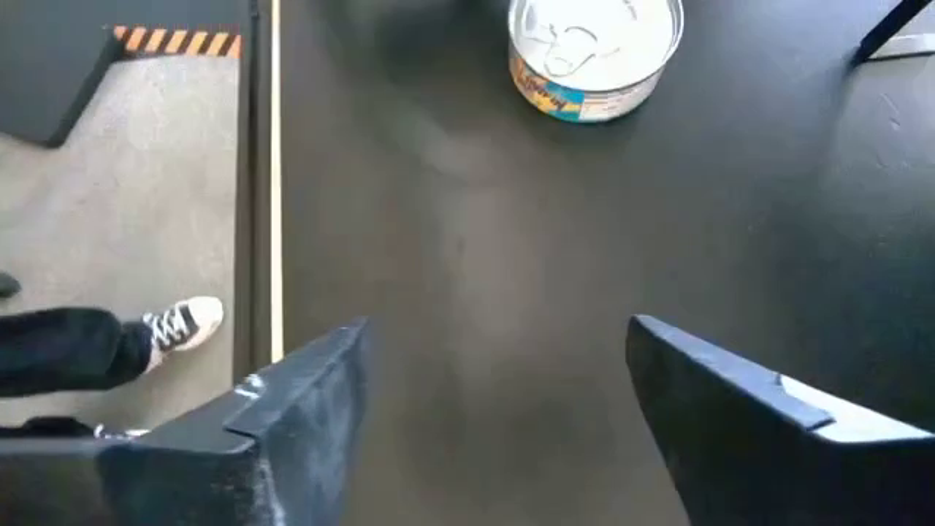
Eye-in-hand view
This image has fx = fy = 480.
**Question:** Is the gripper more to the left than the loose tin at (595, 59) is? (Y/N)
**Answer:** Y

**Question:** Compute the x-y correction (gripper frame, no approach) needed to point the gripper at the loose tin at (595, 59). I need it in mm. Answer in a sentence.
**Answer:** In the gripper frame, pointing the fingers straight at the loose tin at (595, 59) calls for a shift of 54 mm to the right and 69 mm up.

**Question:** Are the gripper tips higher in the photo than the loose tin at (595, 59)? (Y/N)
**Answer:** N.

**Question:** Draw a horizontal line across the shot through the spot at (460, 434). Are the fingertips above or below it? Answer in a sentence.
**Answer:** The fingertips appear above the spot at (460, 434) in the shot.

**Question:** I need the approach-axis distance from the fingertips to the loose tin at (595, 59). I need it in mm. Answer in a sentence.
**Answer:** For the fingertips to be even with the loose tin at (595, 59), the arm must advance 167 mm.

